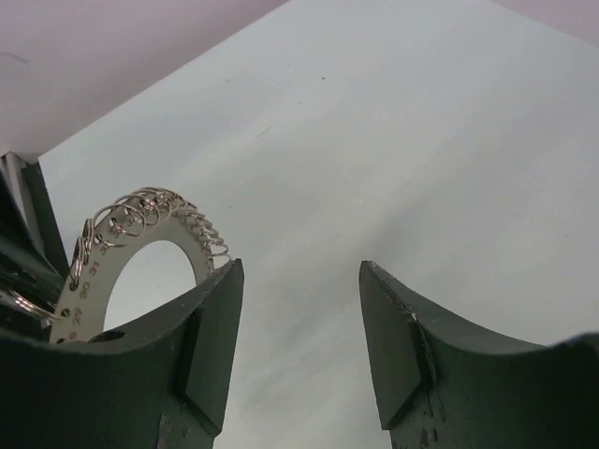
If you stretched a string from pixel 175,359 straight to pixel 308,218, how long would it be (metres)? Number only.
0.356
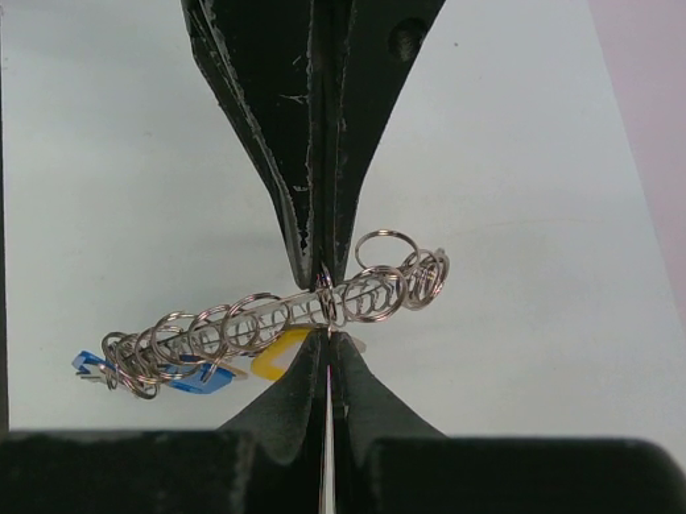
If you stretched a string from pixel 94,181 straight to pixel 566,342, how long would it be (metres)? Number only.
0.463
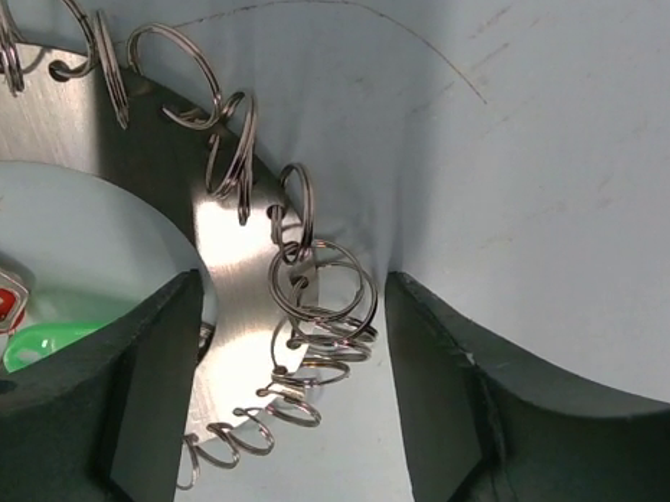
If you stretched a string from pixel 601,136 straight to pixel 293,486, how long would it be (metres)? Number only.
0.167
